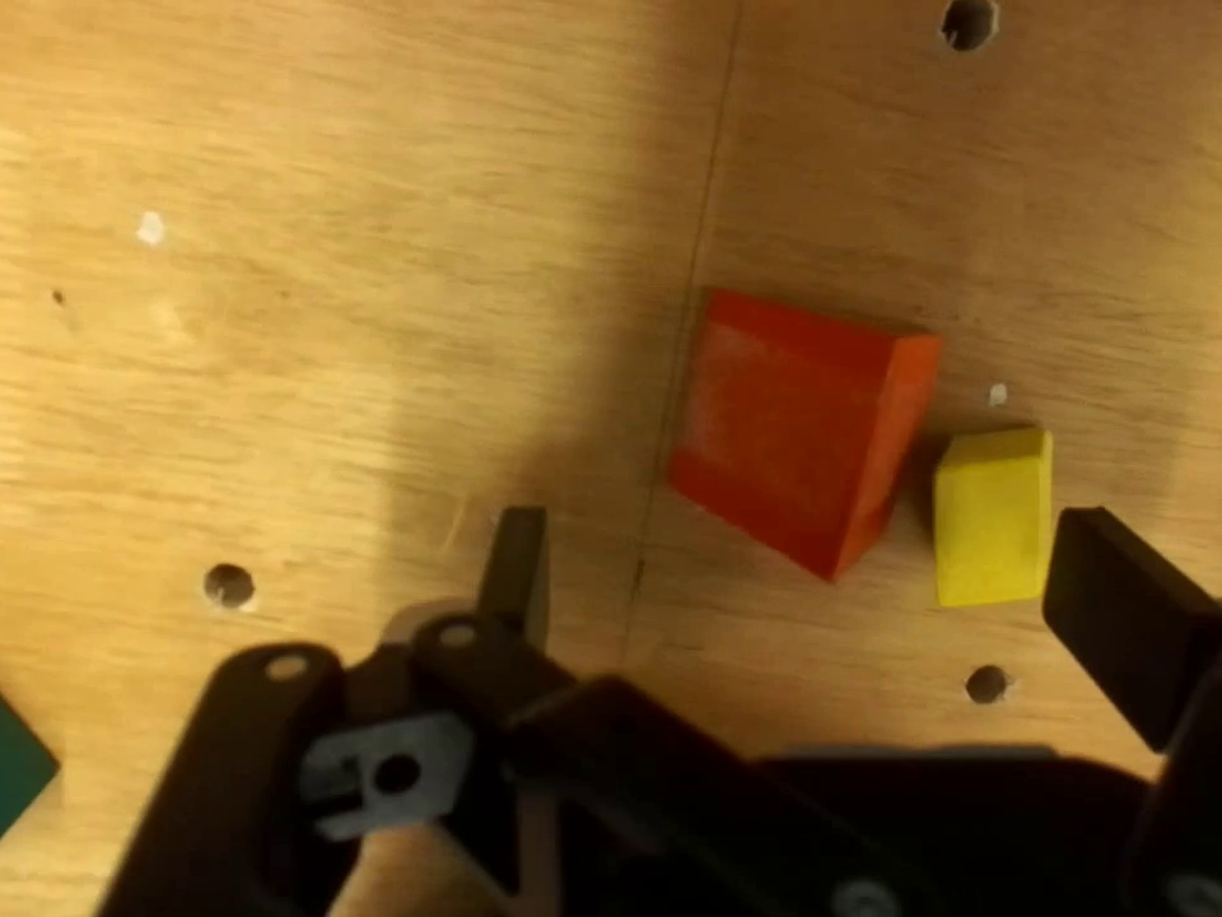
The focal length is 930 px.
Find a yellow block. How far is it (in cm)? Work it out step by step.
Pixel: (990, 525)
Endpoints: (991, 431), (994, 604)
Apparent size = √((994 - 991)² + (604 - 431)²) = 173 px
Actual size ≈ 3.3 cm
Distance = focal length × actual size / apparent size = 930 × 3.3 / 173 = 17.7 cm
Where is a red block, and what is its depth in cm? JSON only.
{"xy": [794, 427], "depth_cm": 15.6}
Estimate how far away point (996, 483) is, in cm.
16.8
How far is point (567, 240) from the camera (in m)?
0.171
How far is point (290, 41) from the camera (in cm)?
16.0
